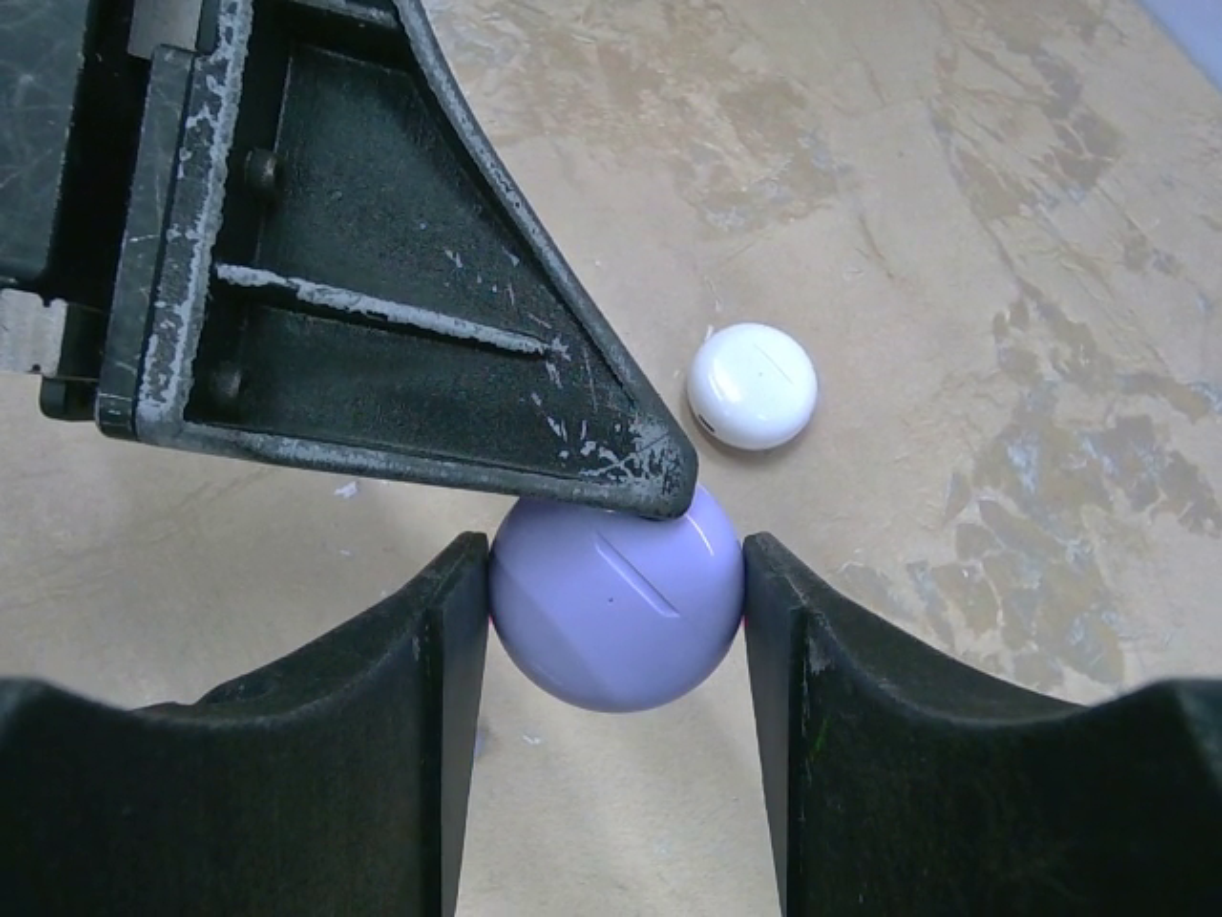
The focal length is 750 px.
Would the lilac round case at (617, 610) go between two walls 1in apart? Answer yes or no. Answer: no
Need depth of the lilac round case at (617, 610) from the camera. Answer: 13.2cm
